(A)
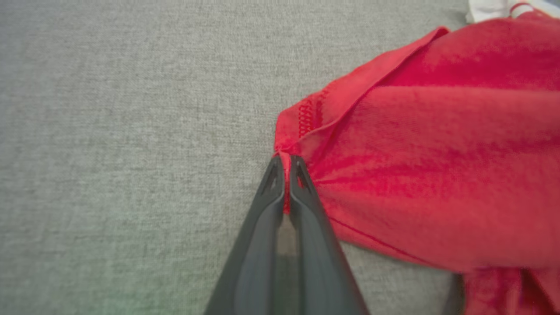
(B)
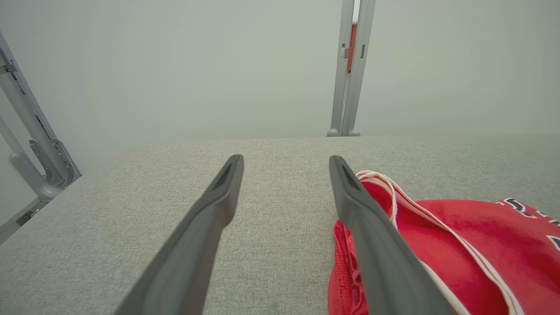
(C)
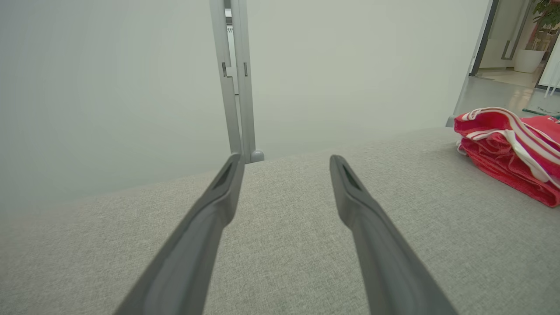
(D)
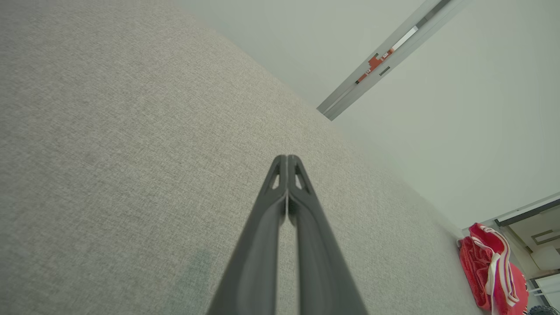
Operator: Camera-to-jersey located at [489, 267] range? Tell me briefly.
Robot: Maybe 39.7 centimeters.
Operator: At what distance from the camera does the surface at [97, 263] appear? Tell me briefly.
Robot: 12.4 centimeters from the camera.
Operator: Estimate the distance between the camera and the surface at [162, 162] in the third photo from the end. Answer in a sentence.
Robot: That's 34.9 centimeters.
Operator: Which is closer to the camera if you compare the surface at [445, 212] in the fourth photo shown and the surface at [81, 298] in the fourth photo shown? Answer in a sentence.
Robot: I'd say the surface at [81, 298] in the fourth photo shown.
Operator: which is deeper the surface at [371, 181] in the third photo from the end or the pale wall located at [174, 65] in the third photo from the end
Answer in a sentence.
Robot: The pale wall located at [174, 65] in the third photo from the end lies farther out.
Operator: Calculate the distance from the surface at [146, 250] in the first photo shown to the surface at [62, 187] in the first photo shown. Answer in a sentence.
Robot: That's roughly 4.2 centimeters.
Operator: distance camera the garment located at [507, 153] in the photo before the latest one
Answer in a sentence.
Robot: It's 28.9 centimeters away.
